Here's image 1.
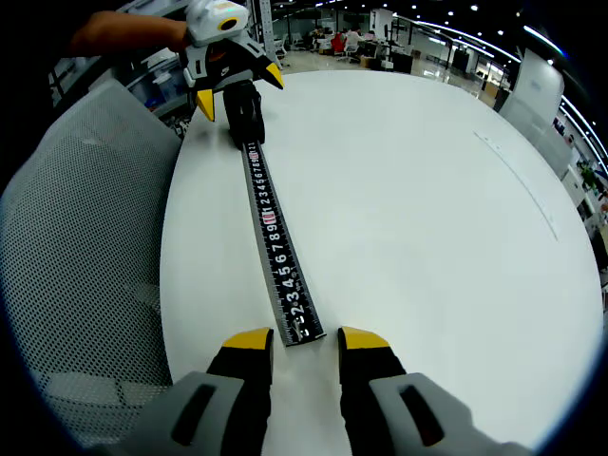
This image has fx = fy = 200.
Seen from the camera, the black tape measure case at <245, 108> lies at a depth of 20.5 centimeters.
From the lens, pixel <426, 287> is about 13.8 centimeters away.
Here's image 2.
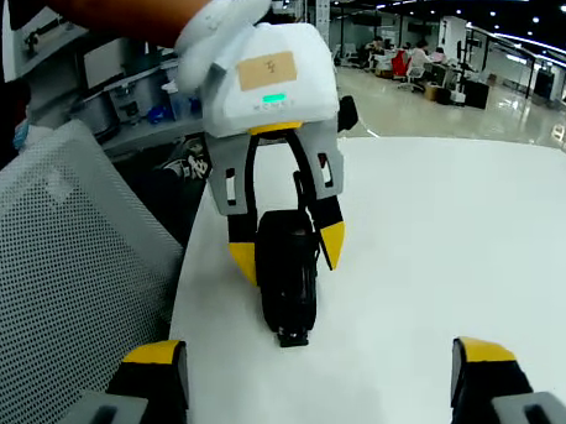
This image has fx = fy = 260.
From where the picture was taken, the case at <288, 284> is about 18.6 centimeters away.
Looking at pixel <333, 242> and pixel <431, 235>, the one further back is pixel <431, 235>.
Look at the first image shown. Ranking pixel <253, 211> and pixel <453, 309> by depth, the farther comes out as pixel <253, 211>.
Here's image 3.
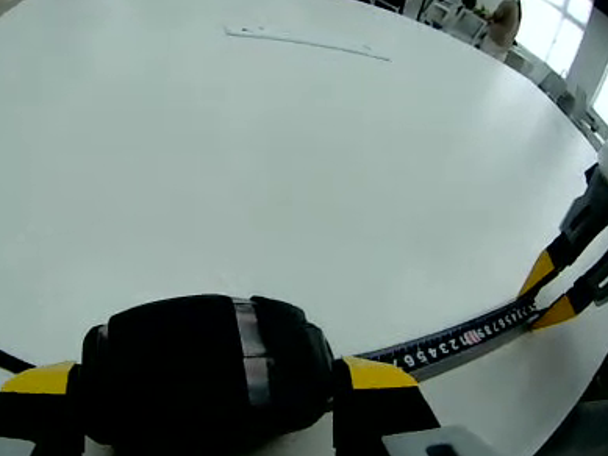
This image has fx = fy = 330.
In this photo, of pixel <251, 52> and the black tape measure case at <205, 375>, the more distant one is pixel <251, 52>.
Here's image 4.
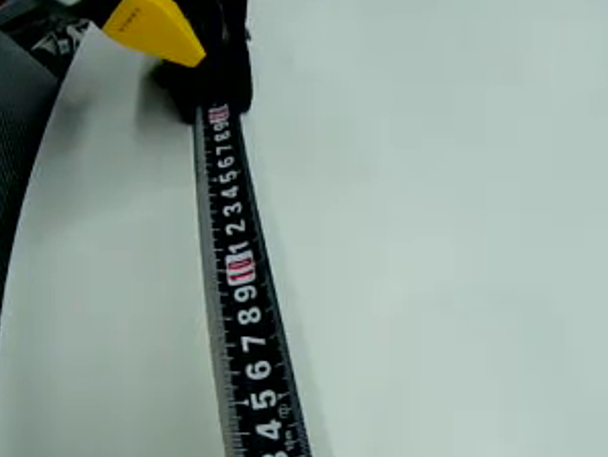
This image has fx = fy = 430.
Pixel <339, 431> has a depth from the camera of 12.9 centimeters.
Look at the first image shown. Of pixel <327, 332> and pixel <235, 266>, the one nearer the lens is pixel <327, 332>.
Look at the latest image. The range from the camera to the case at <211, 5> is 19.6 centimeters.
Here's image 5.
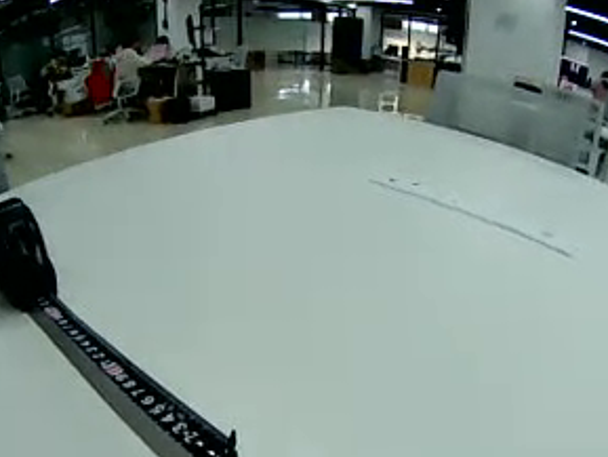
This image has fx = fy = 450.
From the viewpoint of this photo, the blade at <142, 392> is 23.1 centimeters away.
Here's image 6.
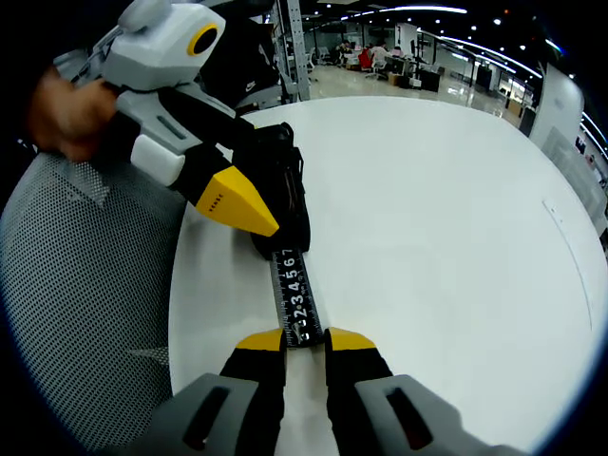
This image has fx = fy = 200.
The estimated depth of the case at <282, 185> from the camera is 12.8 centimeters.
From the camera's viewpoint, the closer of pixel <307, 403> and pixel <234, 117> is pixel <307, 403>.
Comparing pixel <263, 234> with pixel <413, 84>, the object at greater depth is pixel <413, 84>.
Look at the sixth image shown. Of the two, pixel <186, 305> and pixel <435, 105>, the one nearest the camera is pixel <186, 305>.
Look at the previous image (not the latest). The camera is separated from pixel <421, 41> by 582.9 centimeters.
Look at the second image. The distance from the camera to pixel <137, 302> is 23.0 centimeters.
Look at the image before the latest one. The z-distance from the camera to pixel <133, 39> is 591.3 centimeters.
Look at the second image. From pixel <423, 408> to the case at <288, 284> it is 14.5 centimeters.
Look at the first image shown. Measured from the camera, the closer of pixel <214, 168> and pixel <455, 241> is pixel <455, 241>.
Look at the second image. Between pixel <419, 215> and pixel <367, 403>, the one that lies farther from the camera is pixel <419, 215>.
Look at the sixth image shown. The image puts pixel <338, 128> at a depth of 29.6 centimeters.
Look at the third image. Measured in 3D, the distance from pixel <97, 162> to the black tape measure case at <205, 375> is 19.5 centimeters.
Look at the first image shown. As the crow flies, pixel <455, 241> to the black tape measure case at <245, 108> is 27.8 centimeters.
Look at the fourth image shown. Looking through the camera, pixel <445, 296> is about 15.8 centimeters away.
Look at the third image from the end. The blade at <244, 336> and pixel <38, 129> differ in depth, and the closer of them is the blade at <244, 336>.
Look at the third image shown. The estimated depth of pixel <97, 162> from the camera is 20.0 centimeters.
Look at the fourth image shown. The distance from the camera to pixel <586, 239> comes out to 17.4 centimeters.
